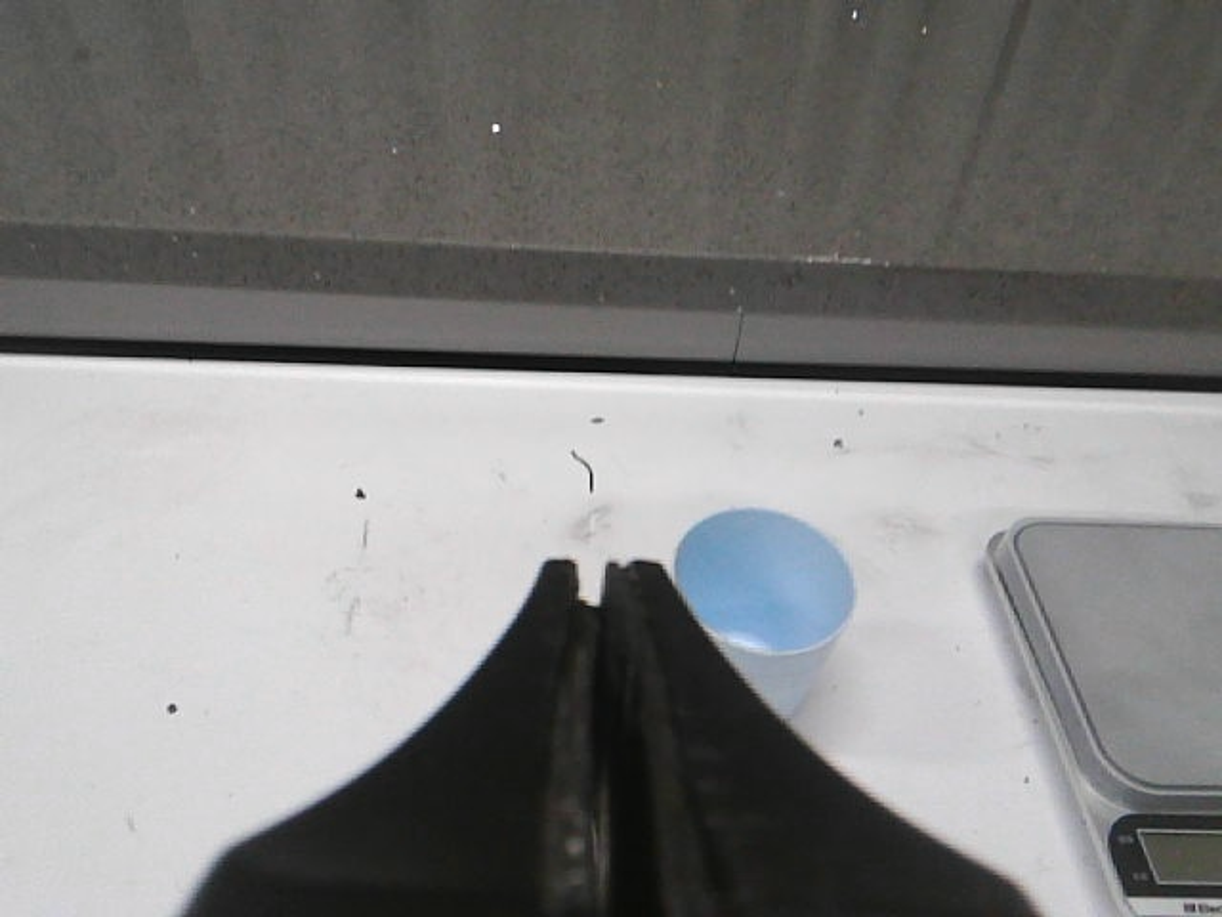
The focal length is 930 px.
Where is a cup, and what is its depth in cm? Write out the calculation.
Location: (766, 583)
Edges: (699, 523), (829, 653)
Apparent span = √((829 − 699)² + (653 − 523)²) = 184 px
True span ≈ 7.9 cm
Depth = focal length × true span ÷ apparent span = 930 × 7.9 ÷ 184 = 39.9 cm
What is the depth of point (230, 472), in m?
0.522
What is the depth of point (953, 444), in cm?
57.4
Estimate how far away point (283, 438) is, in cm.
54.4
